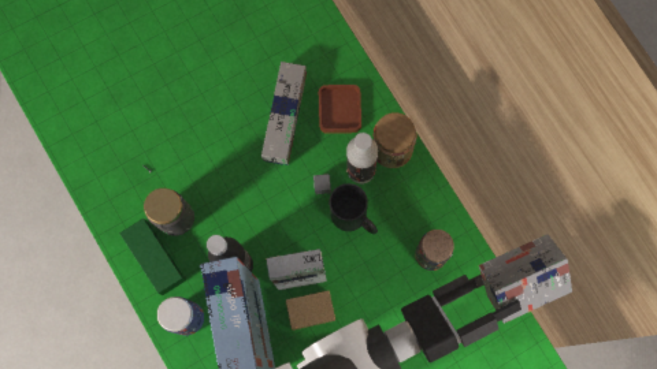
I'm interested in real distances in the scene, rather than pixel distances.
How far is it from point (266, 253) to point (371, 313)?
23.4cm

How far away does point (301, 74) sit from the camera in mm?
1467

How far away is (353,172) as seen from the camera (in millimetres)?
1390

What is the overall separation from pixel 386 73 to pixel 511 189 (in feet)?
2.15

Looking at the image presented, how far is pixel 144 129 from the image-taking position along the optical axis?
148.9cm

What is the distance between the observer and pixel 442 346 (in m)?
1.08

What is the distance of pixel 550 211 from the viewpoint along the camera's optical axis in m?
1.53

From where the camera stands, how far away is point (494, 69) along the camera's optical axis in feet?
4.70

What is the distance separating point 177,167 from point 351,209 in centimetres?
34.9

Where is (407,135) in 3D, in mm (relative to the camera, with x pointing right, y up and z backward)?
(146, 90, -1358)

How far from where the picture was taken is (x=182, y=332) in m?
1.31

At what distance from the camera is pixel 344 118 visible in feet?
4.86

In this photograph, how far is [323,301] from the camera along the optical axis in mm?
1355

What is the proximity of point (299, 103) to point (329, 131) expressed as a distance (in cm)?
8.1

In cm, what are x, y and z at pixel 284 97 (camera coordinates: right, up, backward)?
(-8.5, 16.8, -145.6)

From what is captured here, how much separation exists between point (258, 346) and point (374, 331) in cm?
19.3

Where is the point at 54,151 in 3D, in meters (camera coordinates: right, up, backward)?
(-0.529, 0.063, -1.482)
